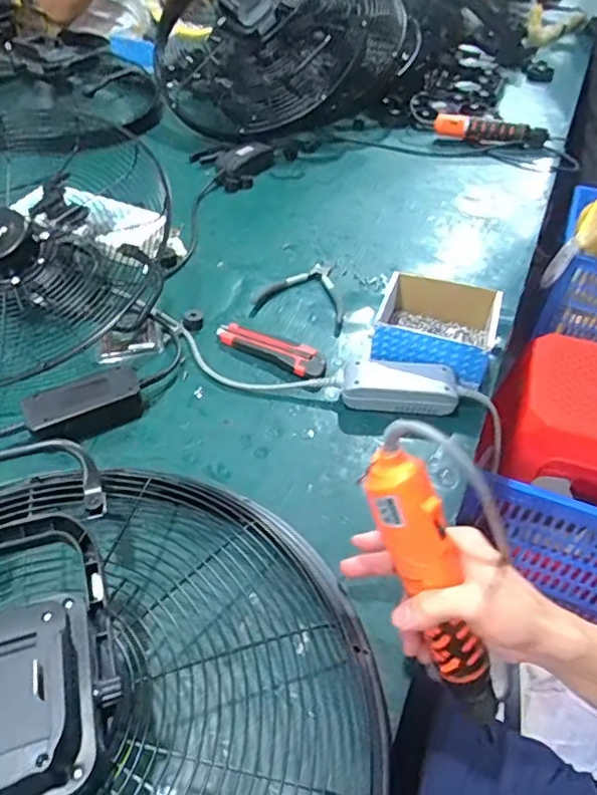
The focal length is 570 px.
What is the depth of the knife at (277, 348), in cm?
69.1
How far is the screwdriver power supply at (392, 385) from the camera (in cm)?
64.0
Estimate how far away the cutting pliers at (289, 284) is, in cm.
78.2
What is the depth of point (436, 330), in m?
0.650
